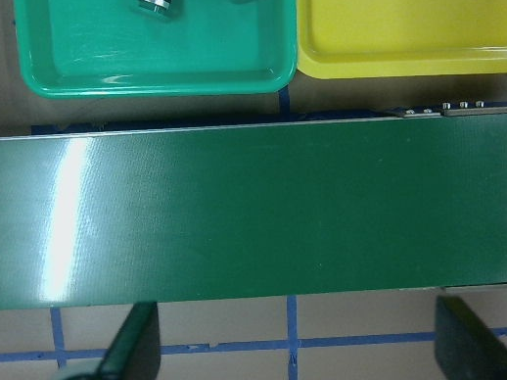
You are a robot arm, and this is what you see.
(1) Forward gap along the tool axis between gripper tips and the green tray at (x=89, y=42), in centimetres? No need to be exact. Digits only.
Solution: 28
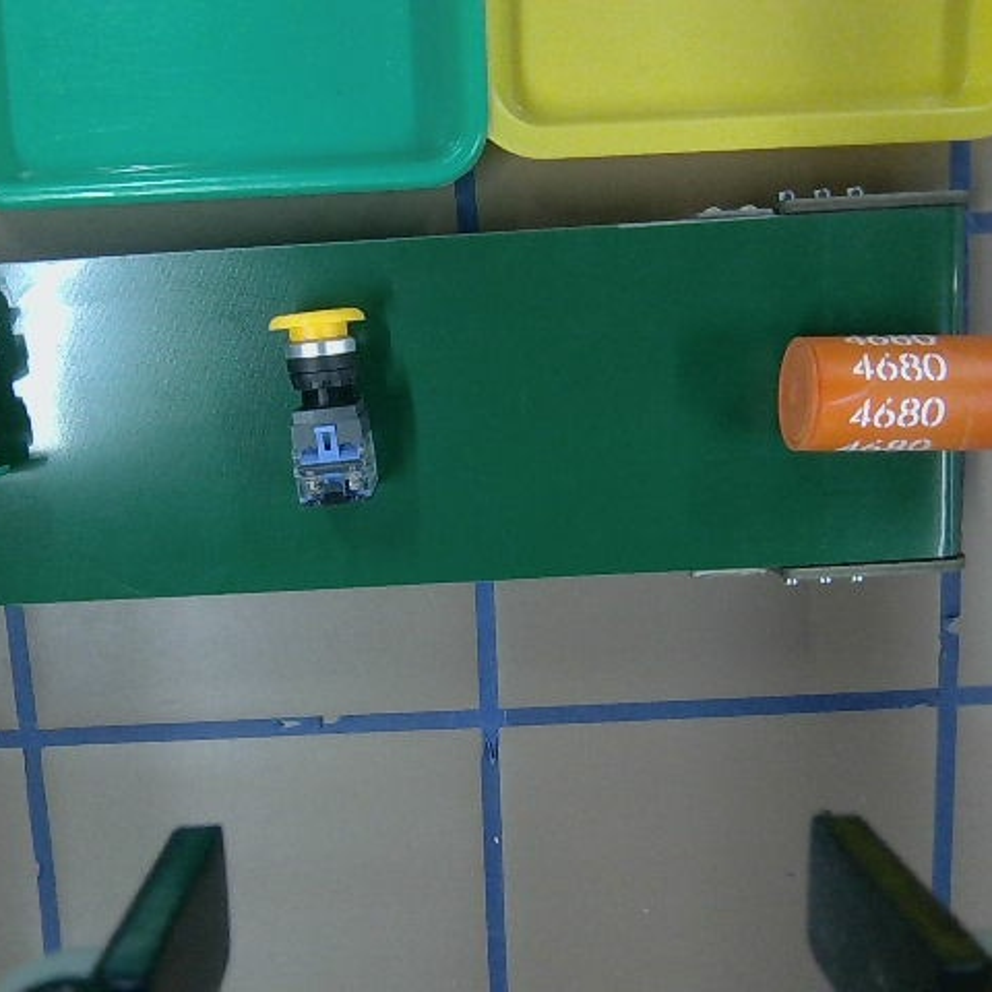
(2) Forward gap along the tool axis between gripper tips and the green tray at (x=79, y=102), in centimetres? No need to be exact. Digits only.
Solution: 32
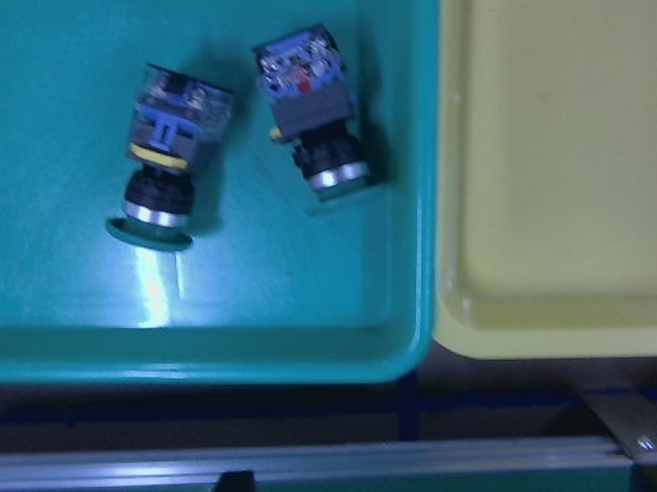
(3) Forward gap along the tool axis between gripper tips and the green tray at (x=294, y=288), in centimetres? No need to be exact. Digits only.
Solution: 15
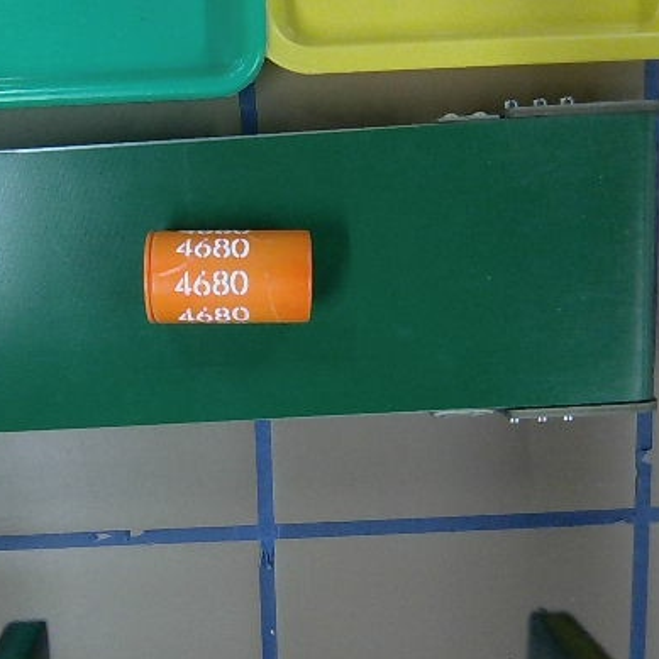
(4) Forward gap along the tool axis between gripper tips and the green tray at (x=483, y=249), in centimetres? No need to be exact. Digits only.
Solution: 26
